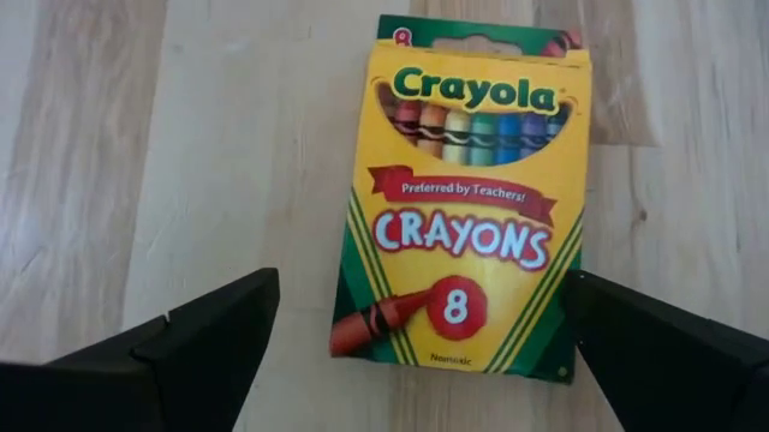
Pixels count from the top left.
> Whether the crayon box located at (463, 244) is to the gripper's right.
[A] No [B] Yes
B
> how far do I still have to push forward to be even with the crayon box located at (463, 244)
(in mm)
6 mm.
